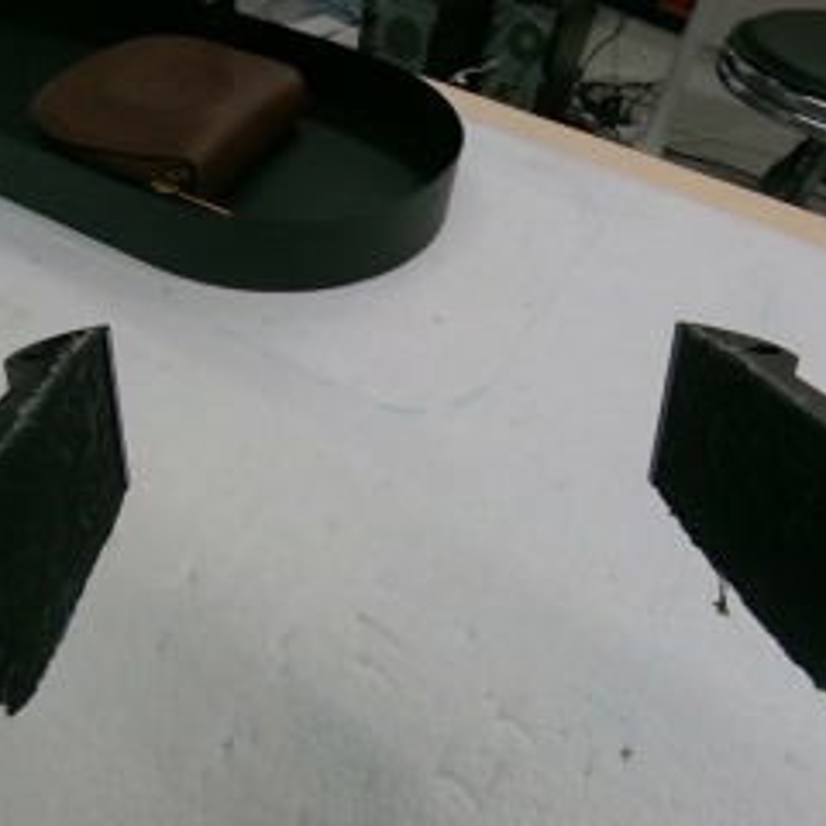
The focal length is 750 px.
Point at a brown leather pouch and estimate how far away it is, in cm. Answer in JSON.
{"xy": [177, 104], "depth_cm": 29.1}
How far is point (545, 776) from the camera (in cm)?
16.0
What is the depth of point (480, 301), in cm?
27.4
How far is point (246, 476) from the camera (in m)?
0.21
